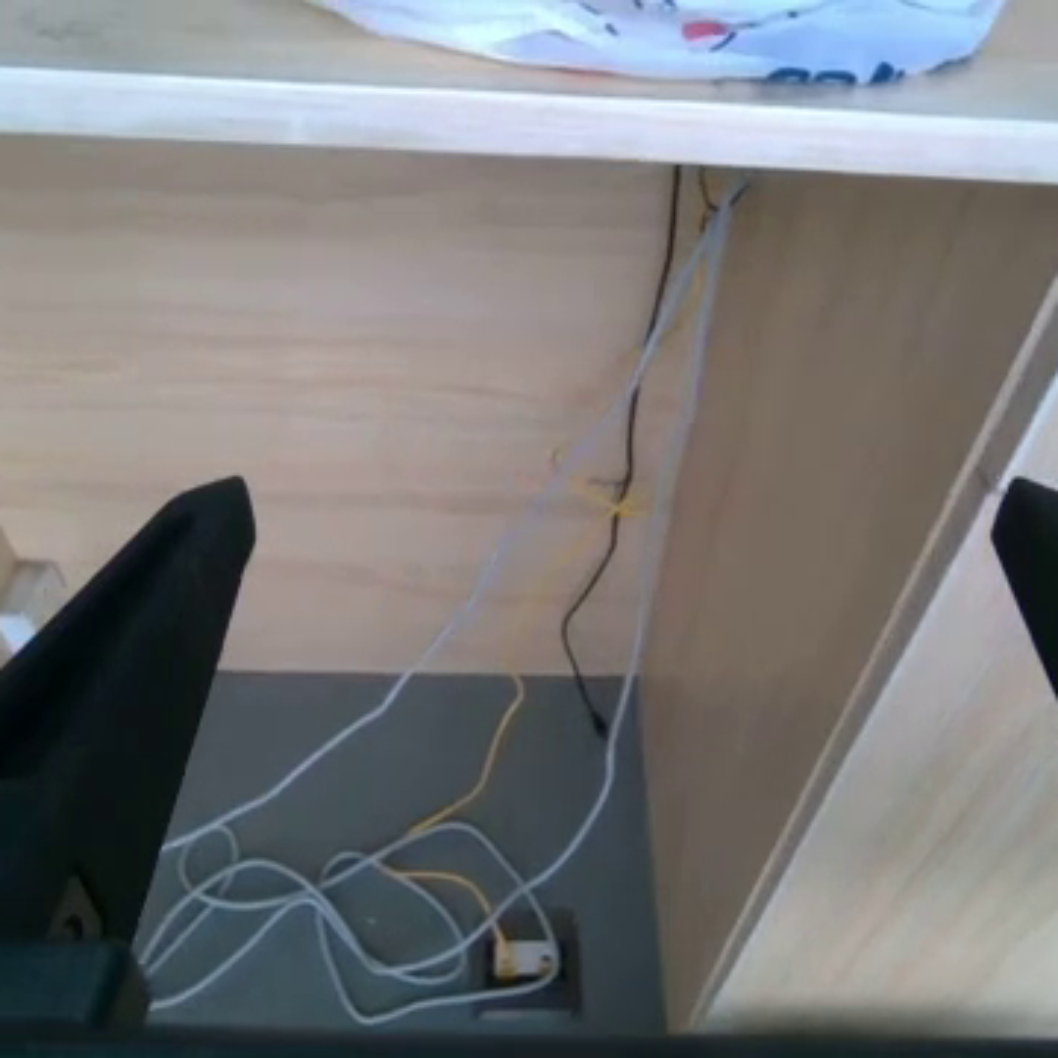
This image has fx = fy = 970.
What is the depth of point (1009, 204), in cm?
34.2
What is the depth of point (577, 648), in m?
1.091
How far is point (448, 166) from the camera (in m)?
0.714
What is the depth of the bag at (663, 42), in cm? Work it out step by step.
True span ≈ 15.7 cm
Edges: (424, 42), (980, 42)
Apparent span = 980 − 424 = 556 px
Distance = focal length × true span / apparent span = 970 × 15.7 / 556 = 27.4 cm
